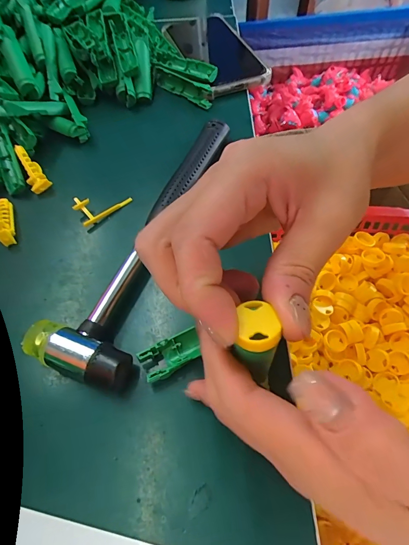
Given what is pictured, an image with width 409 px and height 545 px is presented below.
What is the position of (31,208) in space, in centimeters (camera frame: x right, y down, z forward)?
(-14.5, -5.4, 27.3)

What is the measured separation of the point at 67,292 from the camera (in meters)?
0.227

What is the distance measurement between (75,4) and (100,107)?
12.9 centimetres

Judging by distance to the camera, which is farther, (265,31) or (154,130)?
(265,31)

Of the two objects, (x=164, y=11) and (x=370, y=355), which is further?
(x=164, y=11)

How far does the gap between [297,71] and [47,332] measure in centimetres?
127.6

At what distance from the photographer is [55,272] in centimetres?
23.5

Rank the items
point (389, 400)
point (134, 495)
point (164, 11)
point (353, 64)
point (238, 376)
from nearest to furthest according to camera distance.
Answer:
point (238, 376), point (134, 495), point (389, 400), point (164, 11), point (353, 64)

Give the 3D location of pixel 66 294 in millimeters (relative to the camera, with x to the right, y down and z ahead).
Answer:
(-96, 15, 226)

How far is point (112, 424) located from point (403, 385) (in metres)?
0.225

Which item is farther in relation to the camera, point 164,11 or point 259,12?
point 259,12

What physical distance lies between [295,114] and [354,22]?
43.1cm

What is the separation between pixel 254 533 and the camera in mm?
159

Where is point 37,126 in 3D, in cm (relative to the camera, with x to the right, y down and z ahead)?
(-15.7, -13.8, 30.8)

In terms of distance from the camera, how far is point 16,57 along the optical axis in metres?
0.297

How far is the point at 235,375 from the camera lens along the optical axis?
0.125 metres

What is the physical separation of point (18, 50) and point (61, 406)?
31.6 centimetres

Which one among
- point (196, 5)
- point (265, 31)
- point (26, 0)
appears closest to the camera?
point (26, 0)

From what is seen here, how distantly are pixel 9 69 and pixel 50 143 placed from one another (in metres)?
0.075

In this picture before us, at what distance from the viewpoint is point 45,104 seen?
30.0cm

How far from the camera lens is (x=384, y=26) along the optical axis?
1.068 metres

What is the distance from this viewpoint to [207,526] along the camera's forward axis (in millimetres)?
160

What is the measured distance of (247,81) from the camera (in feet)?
1.088
